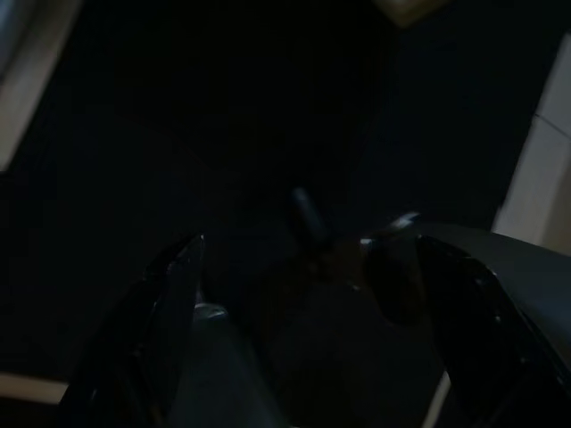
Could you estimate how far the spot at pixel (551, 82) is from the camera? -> Approximately 88.2 cm
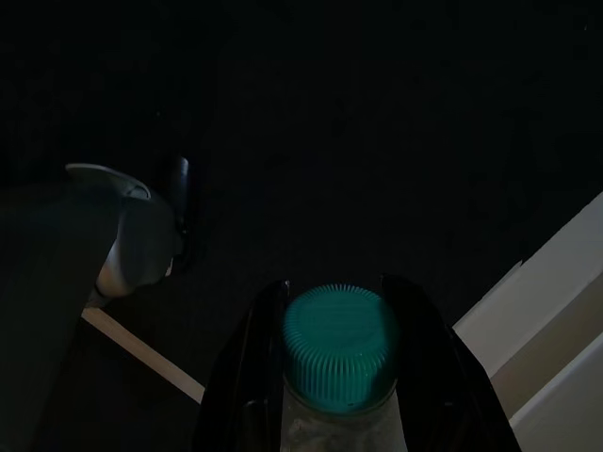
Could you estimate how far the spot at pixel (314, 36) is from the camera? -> Approximately 60.0 cm
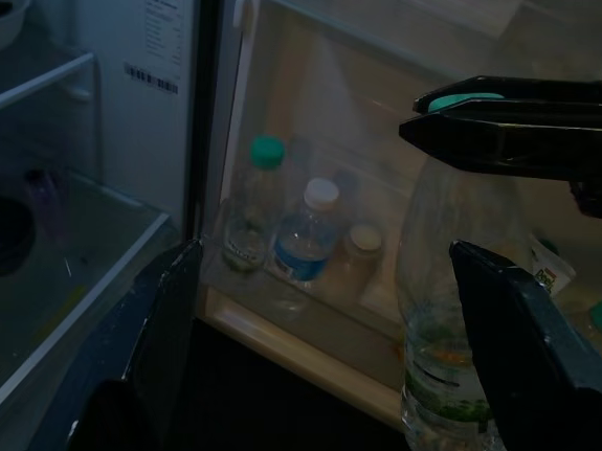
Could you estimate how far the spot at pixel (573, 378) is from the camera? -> Approximately 6.6 cm
